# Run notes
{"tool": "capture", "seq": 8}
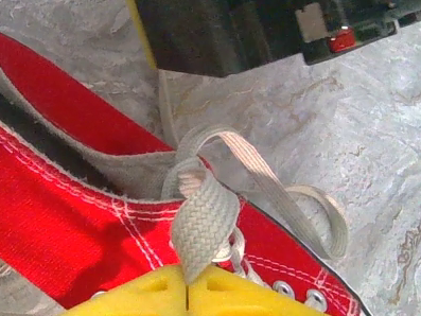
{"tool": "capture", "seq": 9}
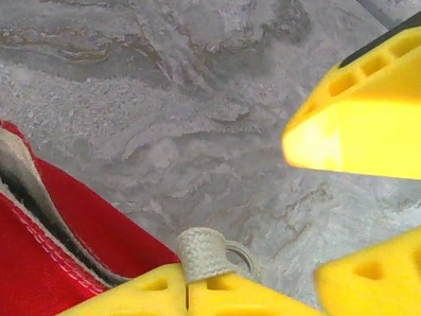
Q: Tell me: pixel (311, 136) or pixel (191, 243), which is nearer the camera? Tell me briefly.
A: Pixel (191, 243) is closer to the camera.
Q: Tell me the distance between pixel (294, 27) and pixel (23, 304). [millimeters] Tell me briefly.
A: I get 383 millimetres.
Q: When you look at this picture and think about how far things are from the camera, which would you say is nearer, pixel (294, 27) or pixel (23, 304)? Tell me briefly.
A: It looks like pixel (23, 304) is nearer.
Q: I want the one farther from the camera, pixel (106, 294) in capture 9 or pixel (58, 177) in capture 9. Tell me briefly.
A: Pixel (58, 177) in capture 9 is the farther one.
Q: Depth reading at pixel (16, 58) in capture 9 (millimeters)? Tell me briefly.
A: Roughly 230 millimetres from the viewpoint.
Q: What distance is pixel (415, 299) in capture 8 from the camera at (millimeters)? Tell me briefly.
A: It's roughly 264 millimetres from the lens.
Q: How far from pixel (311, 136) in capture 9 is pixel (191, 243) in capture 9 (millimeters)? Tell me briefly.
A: ~79 millimetres
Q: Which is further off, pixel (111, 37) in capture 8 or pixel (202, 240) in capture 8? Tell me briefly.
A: Pixel (111, 37) in capture 8.
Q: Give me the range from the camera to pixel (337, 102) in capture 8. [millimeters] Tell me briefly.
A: 277 millimetres from the camera.
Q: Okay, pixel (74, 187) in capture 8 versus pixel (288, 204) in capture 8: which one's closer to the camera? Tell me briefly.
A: Looks like pixel (74, 187) in capture 8.
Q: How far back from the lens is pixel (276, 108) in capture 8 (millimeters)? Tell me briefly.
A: Looks like 245 millimetres.
